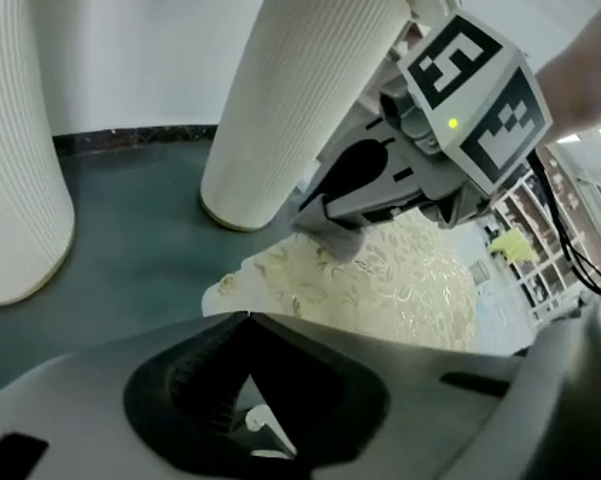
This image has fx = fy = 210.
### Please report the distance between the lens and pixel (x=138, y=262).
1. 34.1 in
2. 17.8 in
2

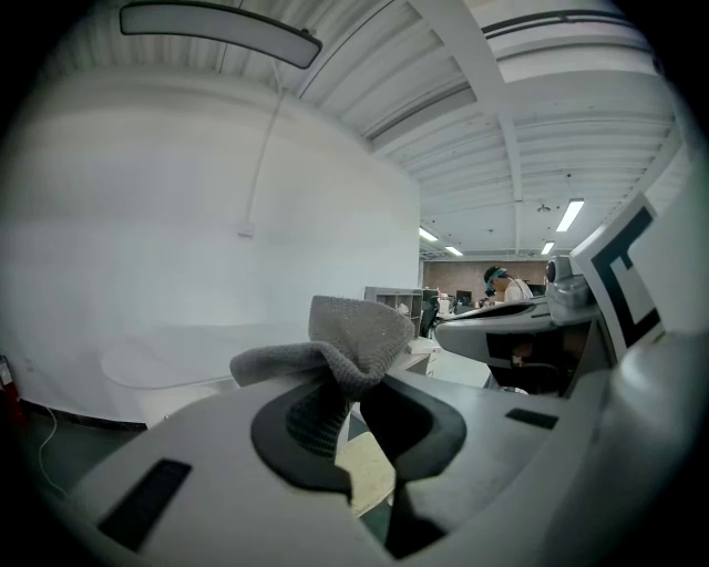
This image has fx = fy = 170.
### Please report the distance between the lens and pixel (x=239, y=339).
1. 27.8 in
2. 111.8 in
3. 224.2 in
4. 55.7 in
1

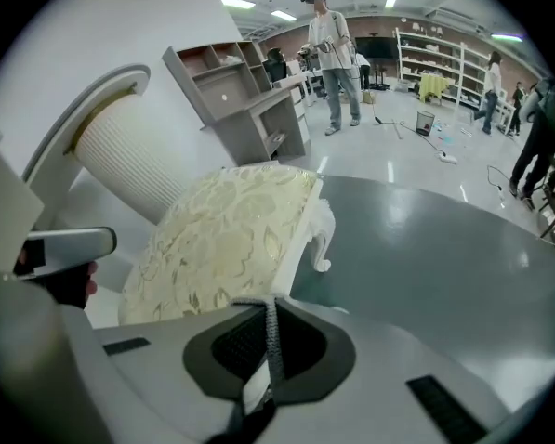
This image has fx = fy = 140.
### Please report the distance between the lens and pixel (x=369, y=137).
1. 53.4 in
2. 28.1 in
1

